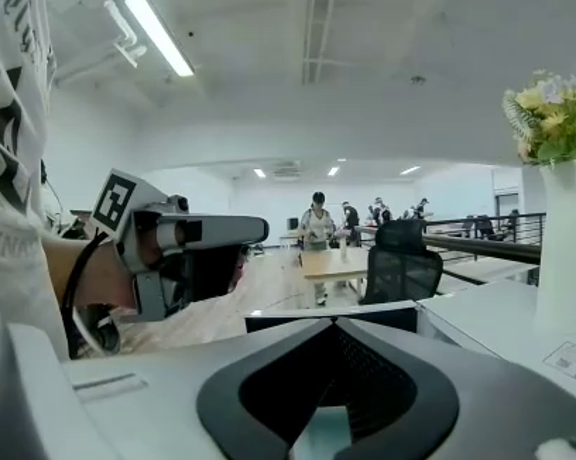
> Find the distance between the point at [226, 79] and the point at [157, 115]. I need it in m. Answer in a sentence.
The segment joining the point at [226, 79] and the point at [157, 115] has a length of 1.33 m.
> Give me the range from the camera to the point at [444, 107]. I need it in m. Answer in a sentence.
From the viewpoint of this photo, the point at [444, 107] is 2.73 m away.
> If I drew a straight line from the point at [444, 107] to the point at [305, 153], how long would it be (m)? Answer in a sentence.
The Euclidean distance from the point at [444, 107] to the point at [305, 153] measures 2.60 m.
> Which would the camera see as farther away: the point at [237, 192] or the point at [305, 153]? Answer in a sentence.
Between the point at [305, 153] and the point at [237, 192], the one that lies farther from the camera is the point at [237, 192].
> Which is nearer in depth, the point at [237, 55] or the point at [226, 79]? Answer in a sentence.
Looking at the point at [237, 55] and the point at [226, 79], what sits nearer the lens is the point at [237, 55].
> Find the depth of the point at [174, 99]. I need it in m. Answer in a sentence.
In this image, the depth of the point at [174, 99] is roughly 3.17 m.
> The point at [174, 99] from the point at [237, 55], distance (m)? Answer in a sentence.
As the crow flies, the point at [174, 99] to the point at [237, 55] is 1.41 m.
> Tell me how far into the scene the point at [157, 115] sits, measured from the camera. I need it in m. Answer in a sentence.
From where the picture was taken, the point at [157, 115] is about 3.22 m away.
